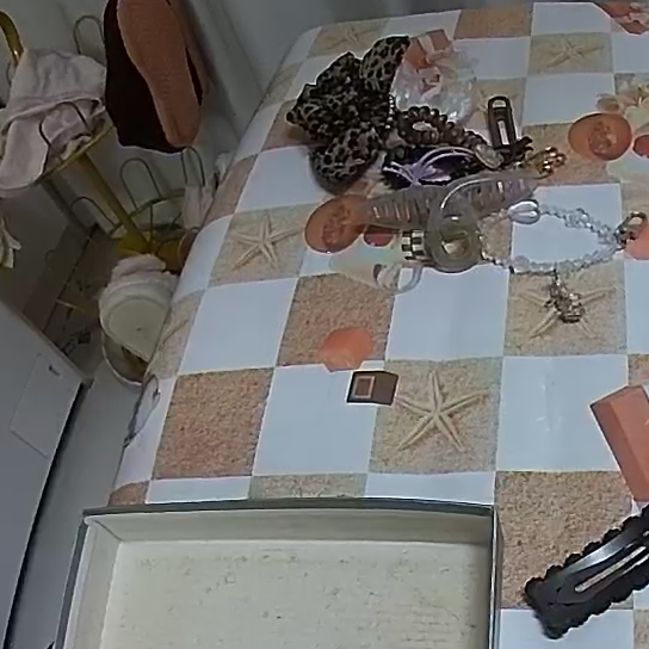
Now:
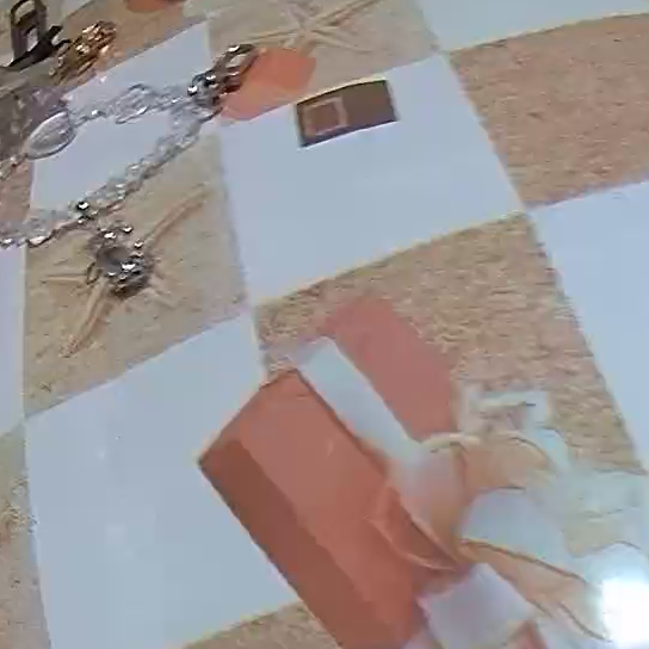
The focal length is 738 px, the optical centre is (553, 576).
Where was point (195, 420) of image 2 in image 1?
[592, 389]
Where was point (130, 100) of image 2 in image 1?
[575, 217]
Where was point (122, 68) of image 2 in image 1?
[568, 189]
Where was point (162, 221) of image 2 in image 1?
[590, 294]
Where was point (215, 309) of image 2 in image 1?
[610, 347]
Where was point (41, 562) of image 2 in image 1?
[500, 417]
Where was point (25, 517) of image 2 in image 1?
[495, 396]
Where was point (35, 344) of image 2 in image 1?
[513, 323]
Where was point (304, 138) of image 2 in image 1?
out of view
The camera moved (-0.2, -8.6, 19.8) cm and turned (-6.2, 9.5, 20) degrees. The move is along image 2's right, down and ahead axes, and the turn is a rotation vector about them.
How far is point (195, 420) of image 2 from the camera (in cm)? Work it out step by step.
In image 1: (592, 389)
Lens distortion: too large to triangulate
Estimated depth ≈ 13.8 cm
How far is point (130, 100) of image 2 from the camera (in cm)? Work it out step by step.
In image 1: (575, 217)
Lens distortion: too large to triangulate
Estimated depth ≈ 15.9 cm
